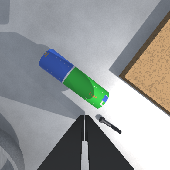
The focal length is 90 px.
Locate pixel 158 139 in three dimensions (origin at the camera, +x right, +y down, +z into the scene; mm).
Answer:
(94, 69, 117)

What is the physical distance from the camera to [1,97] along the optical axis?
0.103 meters

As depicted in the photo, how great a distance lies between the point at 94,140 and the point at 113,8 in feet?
0.395

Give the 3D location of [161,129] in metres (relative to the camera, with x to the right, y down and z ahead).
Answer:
(0.097, 0.055, 0.115)

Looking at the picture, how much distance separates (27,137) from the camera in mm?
112

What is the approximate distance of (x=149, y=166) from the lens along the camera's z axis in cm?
12.3

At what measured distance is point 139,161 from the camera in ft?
0.400

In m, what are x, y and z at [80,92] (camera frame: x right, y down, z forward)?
(-0.004, 0.007, 0.085)

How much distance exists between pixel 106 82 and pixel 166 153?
125 mm

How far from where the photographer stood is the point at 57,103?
0.349ft

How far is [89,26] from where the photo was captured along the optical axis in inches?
3.71

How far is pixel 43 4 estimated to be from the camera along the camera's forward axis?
9.0 centimetres

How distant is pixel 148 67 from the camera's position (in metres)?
0.100

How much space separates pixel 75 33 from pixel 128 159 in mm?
167

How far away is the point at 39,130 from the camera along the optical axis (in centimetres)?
11.1

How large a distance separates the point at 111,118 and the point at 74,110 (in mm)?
45
